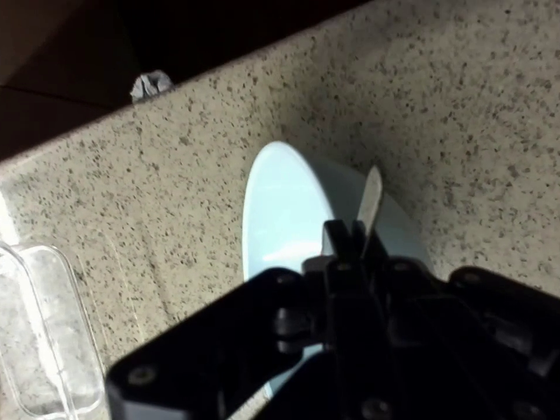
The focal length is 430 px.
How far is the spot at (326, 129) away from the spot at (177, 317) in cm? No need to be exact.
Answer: 20 cm.
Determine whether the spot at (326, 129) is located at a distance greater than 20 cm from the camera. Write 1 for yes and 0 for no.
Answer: 1
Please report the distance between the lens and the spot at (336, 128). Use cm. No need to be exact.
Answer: 32 cm.
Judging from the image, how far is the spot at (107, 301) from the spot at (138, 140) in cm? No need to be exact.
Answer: 15 cm.
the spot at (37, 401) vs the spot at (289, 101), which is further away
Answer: The spot at (37, 401).
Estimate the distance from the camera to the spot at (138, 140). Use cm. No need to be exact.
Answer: 36 cm.
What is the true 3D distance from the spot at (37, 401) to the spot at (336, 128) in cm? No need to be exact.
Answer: 38 cm.
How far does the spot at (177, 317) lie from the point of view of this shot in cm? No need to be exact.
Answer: 37 cm.
